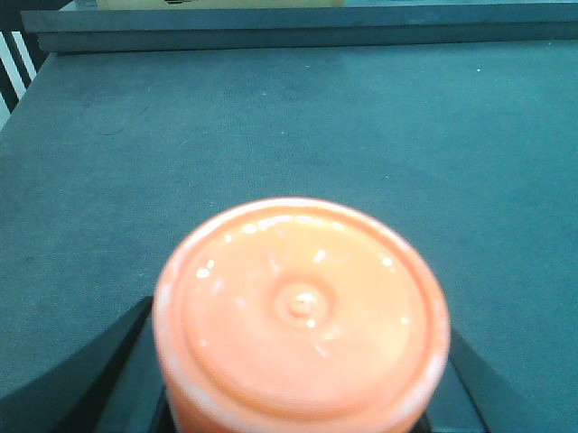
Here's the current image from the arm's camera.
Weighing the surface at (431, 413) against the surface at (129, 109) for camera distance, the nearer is the surface at (431, 413).
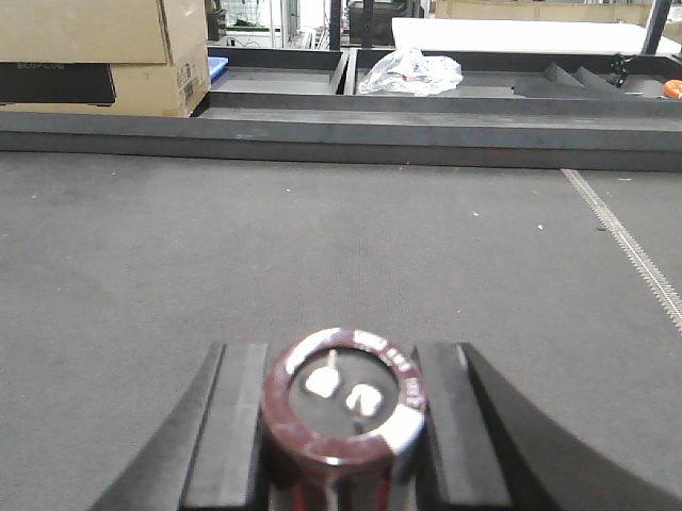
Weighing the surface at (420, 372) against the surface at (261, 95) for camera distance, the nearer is the surface at (420, 372).
